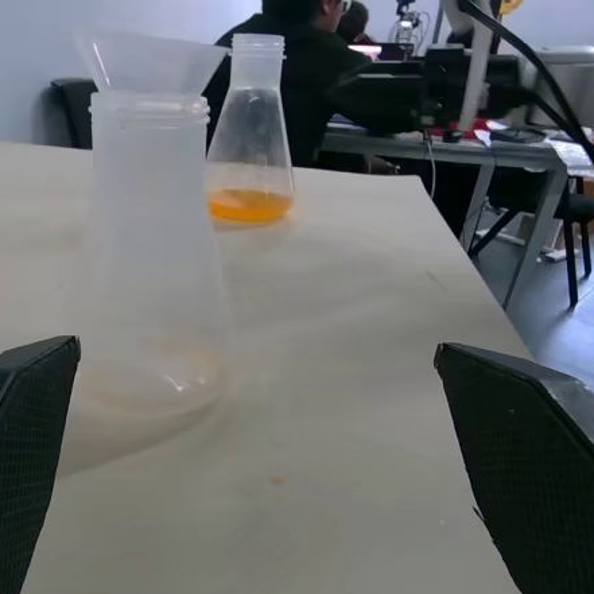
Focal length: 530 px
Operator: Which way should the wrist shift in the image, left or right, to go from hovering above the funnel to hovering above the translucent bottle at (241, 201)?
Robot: right
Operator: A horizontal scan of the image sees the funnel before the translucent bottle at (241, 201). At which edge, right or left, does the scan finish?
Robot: right
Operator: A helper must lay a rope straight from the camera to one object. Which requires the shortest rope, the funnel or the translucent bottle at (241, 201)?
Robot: the funnel
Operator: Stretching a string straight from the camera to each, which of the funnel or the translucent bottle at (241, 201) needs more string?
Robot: the translucent bottle
